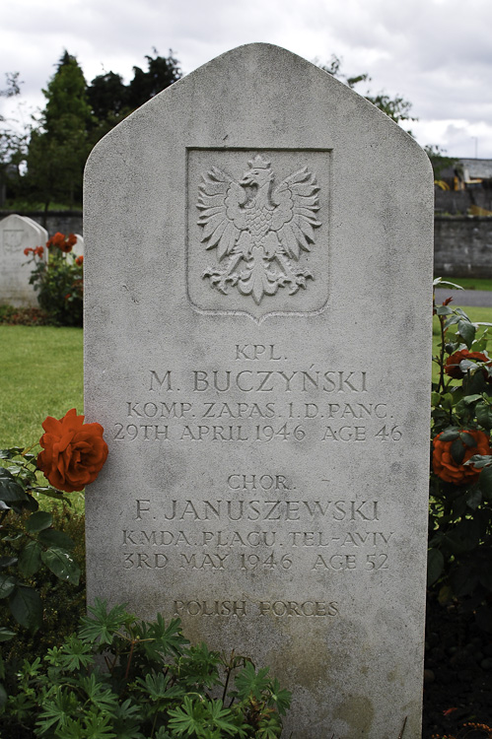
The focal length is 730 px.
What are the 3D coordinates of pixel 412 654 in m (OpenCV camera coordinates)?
(0.60, 1.02, 2.62)

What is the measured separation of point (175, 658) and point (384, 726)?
0.94m

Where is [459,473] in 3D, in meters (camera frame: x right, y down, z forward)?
(0.80, 0.39, 2.73)

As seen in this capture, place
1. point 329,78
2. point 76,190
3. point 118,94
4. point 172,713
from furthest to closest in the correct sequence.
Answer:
point 118,94 > point 76,190 > point 329,78 > point 172,713

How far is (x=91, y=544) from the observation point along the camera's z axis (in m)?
2.60

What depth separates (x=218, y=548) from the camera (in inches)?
103

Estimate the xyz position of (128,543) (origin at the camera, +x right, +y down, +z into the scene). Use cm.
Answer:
(-42, 62, 260)

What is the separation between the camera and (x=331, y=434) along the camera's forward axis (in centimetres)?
256

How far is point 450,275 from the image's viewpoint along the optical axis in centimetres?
2928

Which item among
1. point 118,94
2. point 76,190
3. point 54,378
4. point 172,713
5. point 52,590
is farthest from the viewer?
point 118,94

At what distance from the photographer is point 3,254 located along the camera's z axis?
46.2 feet

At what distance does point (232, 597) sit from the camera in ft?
8.61

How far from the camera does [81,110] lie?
37.3 m

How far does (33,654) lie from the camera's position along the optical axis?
2580mm

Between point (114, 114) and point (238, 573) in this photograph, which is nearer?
point (238, 573)

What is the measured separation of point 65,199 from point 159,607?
2911cm

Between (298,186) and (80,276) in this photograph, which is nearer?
(298,186)

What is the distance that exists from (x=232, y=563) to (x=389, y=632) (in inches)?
24.2

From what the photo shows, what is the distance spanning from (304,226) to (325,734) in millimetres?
1821

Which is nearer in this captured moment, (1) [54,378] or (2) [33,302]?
(1) [54,378]

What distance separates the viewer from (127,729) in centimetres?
195

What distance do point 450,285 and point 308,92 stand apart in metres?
1.18

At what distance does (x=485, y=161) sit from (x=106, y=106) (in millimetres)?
34497
